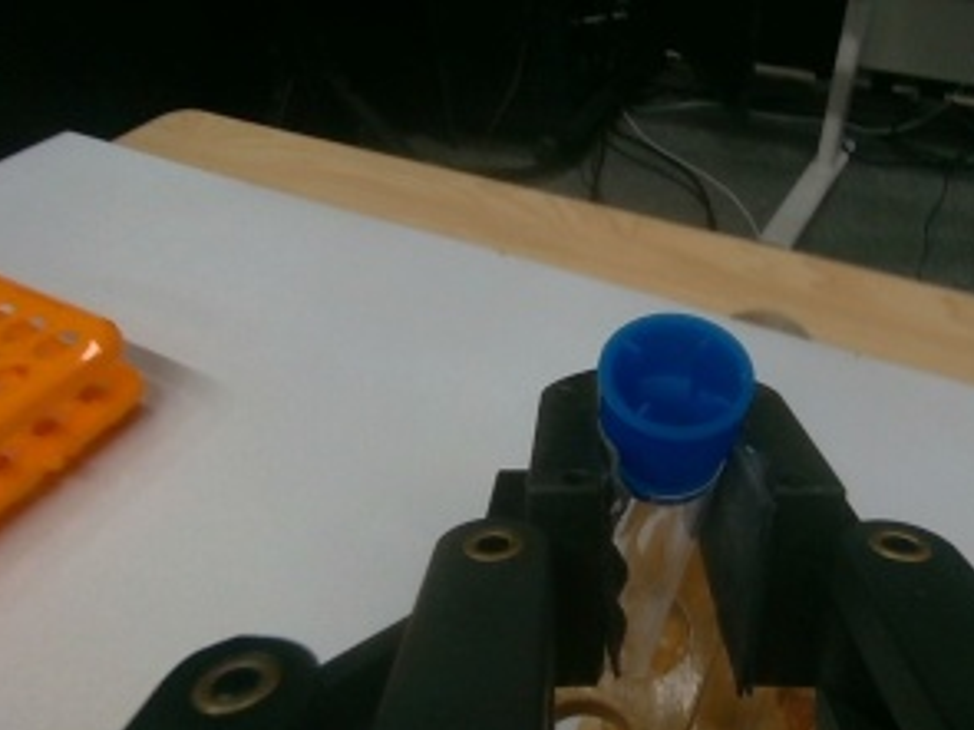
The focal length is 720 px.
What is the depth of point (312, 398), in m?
0.34
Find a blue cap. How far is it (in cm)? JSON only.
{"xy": [678, 401], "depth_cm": 8.9}
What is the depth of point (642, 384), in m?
0.09
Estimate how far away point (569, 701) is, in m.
0.15
